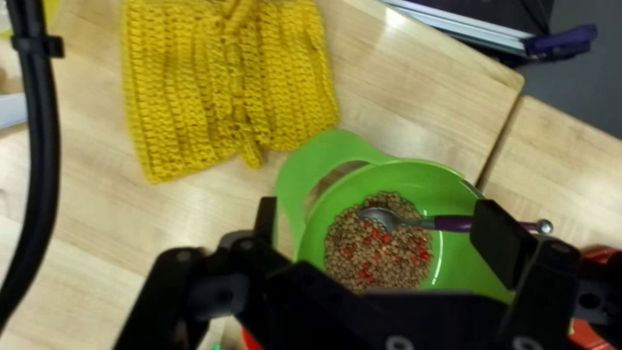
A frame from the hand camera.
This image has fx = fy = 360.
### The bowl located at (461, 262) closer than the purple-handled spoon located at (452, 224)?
No

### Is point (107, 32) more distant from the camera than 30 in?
No

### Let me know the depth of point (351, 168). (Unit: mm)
Approx. 312 mm

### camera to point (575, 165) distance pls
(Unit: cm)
Approx. 38.7 cm

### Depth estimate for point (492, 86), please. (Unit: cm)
Approx. 37.7 cm

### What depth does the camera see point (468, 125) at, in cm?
Approx. 37.8 cm

